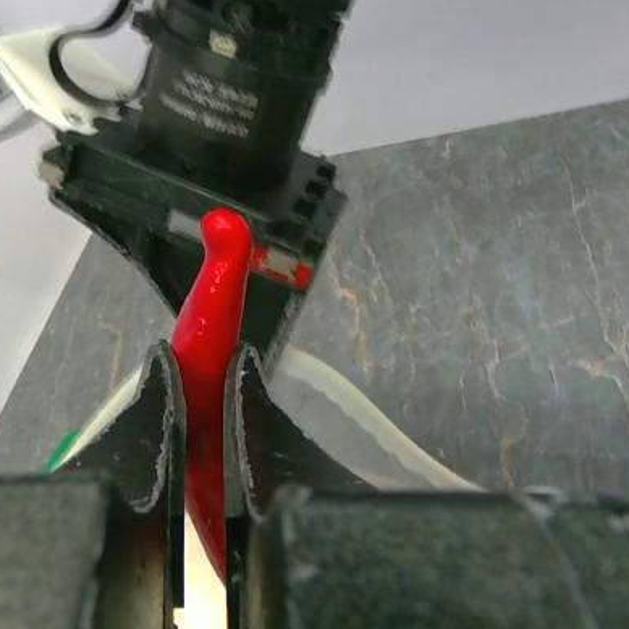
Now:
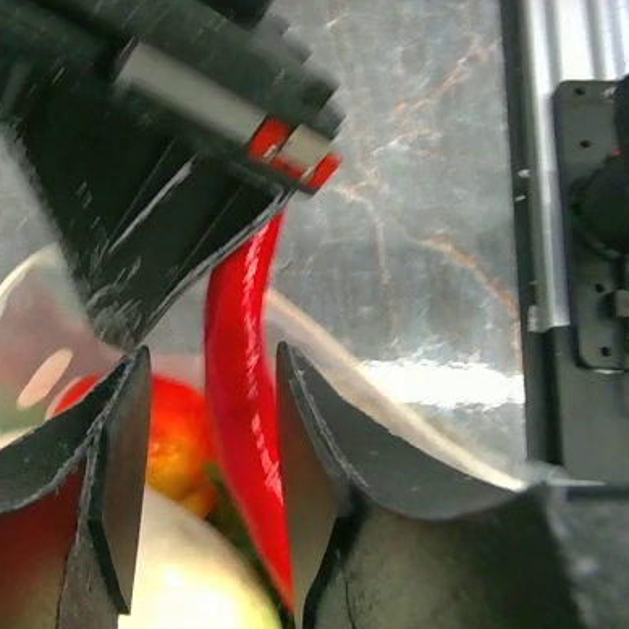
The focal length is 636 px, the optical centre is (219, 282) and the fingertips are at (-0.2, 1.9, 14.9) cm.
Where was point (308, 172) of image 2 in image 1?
[290, 276]
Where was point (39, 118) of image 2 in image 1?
[164, 258]
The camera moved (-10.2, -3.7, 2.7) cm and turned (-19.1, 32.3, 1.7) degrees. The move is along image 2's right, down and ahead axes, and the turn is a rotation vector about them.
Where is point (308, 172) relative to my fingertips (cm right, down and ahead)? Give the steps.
Same point in image 1: (290, 276)
Lens distortion: small
With the camera's turn undone = (290, 276) rotated by (19.1, -32.3, -1.7) degrees = (-106, 39)
Shift in x = -106 - 308 = -414 px
Pixels from centre = -106 - 219 = -325 px
Depth = (focal length * move right - pixels from centre * move ahead) / shift = (636 * (-10.2) - (-325) * 2.7) / (-414) = (-6487.2 - (-877.5)) / (-414) = -5609.7 / (-414) = 13.5 cm
Right of the camera = (x - centre x) * depth / focal length = (308 - 219) * 13.5 / 636 = 1.9 cm
Down from the camera = (y - centre y) * depth / focal length = (172 - 282) * 13.5 / 636 = -2.3 cm
From the fingertips = (right, down, depth) - fingertips = (1.9, -2.3, 13.5) - (-0.2, 1.9, 14.9) = (2.1, -4.2, -1.4) cm
Would closing now pinch that exact spot? no
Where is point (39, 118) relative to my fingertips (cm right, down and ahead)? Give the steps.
Same point in image 1: (164, 258)
Lens distortion: small
With the camera's turn undone = (164, 258) rotated by (19.1, -32.3, -1.7) degrees = (-299, -1)
Shift in x = -299 - 39 = -338 px
Pixels from centre = -299 - 219 = -518 px
Depth = (focal length * move right - pixels from centre * move ahead) / shift = (636 * (-10.2) - (-518) * 2.7) / (-338) = (-6487.2 - (-1398.6)) / (-338) = -5088.6 / (-338) = 15.1 cm
Right of the camera = (x - centre x) * depth / focal length = (39 - 219) * 15.1 / 636 = -4.3 cm
Down from the camera = (y - centre y) * depth / focal length = (118 - 282) * 15.1 / 636 = -3.9 cm
From the fingertips = (right, down, depth) - fingertips = (-4.3, -3.9, 15.1) - (-0.2, 1.9, 14.9) = (-4.1, -5.8, 0.2) cm
Would closing now pinch that exact spot? no
